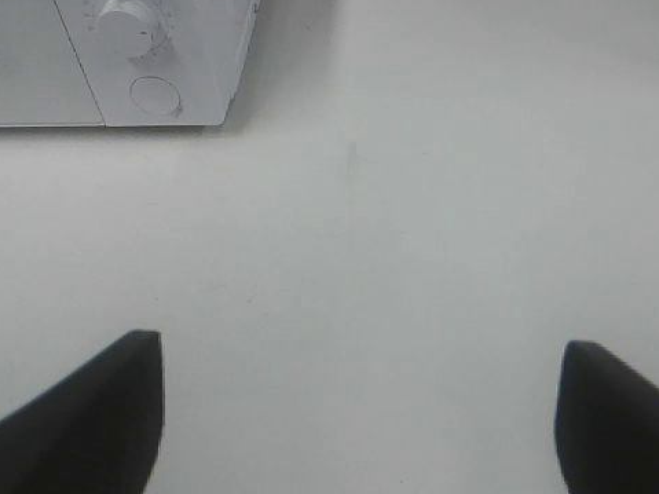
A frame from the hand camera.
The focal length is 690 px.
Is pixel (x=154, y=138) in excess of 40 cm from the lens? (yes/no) yes
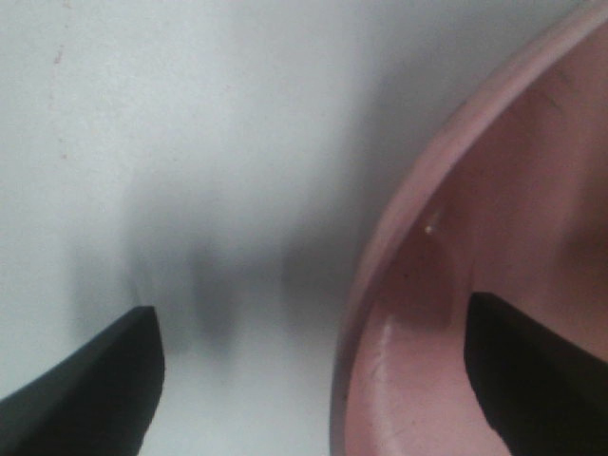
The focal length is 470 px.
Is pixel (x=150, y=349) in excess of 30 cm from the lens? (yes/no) no
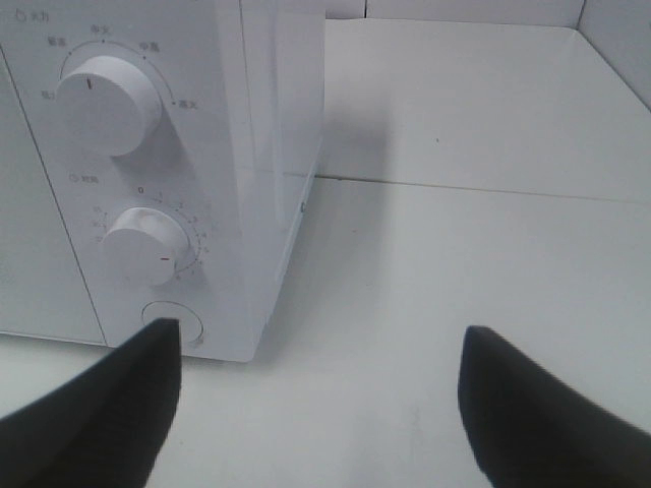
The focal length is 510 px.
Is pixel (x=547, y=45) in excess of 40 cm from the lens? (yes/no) yes
